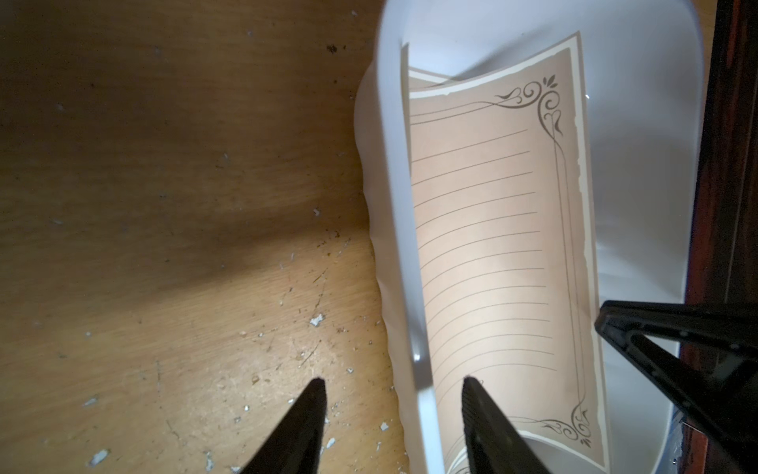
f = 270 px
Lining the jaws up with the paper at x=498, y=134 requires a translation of 75 mm to the right and 67 mm up.
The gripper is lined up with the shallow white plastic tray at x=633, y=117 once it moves 180 mm to the right and 76 mm up.
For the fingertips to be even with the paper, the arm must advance 128 mm.
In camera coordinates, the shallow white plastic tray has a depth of 195 mm.
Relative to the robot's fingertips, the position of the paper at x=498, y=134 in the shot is higher.
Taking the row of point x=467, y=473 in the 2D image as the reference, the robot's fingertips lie above it.
